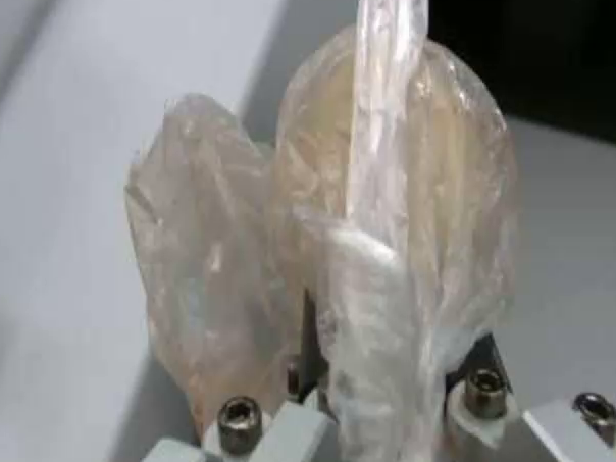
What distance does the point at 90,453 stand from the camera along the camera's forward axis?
0.791m

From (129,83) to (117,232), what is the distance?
212mm

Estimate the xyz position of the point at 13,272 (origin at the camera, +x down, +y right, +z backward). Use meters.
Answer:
(0.058, -0.525, -0.918)

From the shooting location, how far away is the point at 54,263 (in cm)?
91.0

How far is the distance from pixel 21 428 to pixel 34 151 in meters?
0.396

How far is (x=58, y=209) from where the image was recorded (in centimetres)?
94.1

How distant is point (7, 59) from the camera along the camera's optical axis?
103.9 cm

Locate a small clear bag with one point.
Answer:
(376, 241)

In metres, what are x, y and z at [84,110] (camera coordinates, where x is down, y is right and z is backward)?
(-0.172, -0.426, -0.989)

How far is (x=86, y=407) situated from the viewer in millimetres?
817

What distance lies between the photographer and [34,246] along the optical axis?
36.50 inches

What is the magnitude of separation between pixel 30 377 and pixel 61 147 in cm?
33.0

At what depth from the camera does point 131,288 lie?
0.868 m

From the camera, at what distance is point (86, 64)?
1012mm

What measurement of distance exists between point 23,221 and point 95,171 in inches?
5.81
